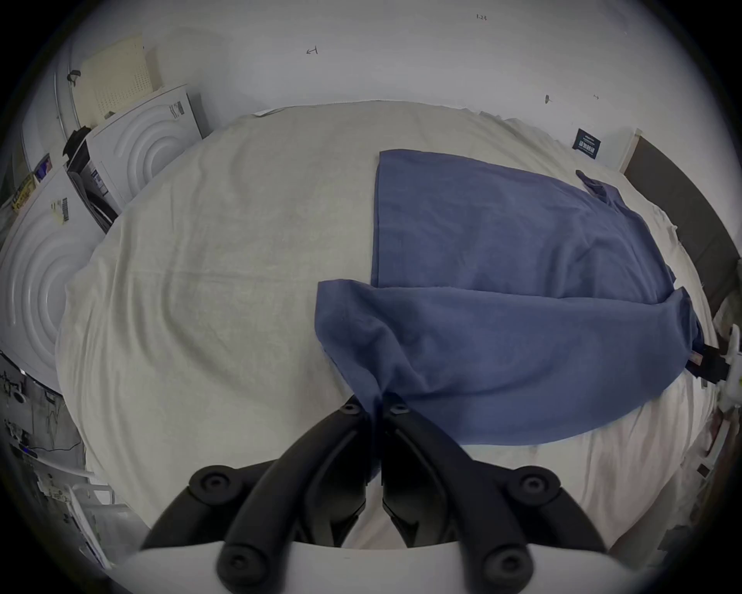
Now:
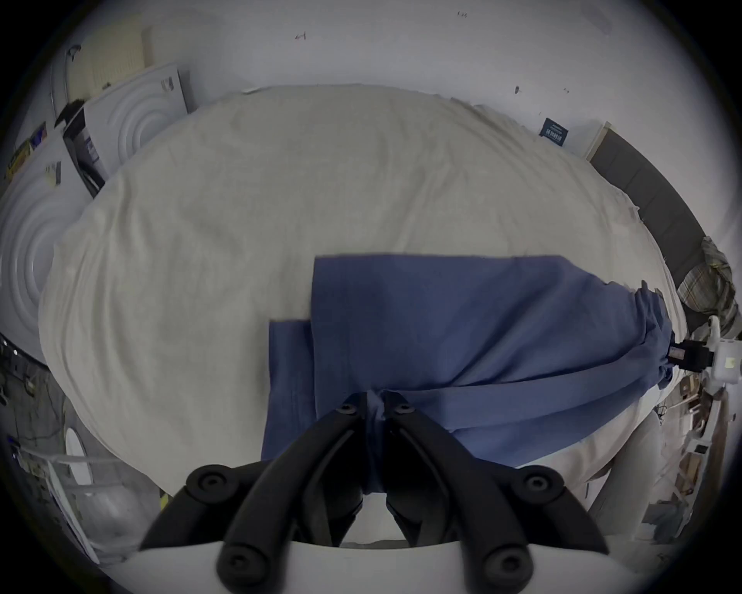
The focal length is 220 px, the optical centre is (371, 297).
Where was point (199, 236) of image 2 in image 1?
[190, 362]
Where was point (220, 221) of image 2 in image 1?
[212, 343]
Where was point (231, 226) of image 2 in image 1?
[224, 356]
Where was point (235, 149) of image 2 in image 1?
[231, 208]
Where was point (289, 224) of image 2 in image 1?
[294, 366]
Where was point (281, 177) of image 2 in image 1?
[282, 271]
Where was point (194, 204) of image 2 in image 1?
[183, 302]
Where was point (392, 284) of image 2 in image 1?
hidden
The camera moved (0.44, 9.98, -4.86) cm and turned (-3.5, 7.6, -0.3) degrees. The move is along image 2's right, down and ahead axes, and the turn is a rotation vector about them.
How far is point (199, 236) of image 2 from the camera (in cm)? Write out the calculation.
Match in image 1: (190, 362)
Lens distortion: too large to triangulate
Depth ≈ 16.1 cm
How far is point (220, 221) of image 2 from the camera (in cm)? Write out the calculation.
Match in image 1: (212, 343)
Lens distortion: too large to triangulate
Depth ≈ 17.2 cm
